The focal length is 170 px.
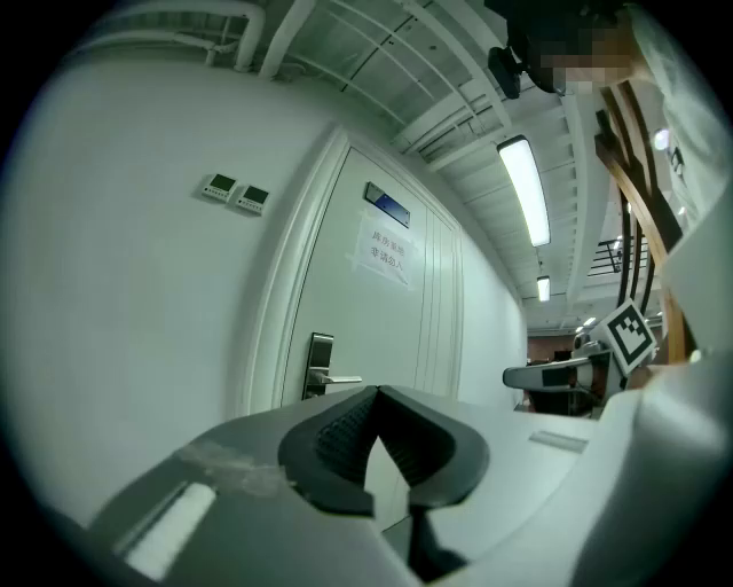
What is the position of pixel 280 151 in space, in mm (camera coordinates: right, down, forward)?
(-319, -514, 468)

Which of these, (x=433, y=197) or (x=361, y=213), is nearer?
(x=361, y=213)

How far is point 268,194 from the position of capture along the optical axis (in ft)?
1.45

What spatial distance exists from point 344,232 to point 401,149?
79.1 cm

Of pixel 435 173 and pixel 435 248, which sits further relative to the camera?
pixel 435 173

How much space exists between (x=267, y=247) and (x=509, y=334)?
2474 millimetres

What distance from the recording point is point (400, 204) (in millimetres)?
815

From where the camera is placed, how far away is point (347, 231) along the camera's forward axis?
617mm

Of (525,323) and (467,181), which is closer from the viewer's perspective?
(467,181)

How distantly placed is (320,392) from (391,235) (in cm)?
67.2

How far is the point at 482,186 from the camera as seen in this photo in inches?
45.44

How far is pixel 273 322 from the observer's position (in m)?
0.42

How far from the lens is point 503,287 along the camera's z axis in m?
1.79

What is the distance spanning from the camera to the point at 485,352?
1.22m

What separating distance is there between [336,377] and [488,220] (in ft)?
6.21

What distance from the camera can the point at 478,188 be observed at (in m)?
1.19

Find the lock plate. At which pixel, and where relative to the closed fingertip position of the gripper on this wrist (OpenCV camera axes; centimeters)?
(320, 364), offset (-15.8, 15.2, 38.2)

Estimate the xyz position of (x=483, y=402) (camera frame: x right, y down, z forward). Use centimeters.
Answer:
(95.7, 89.9, 116.3)
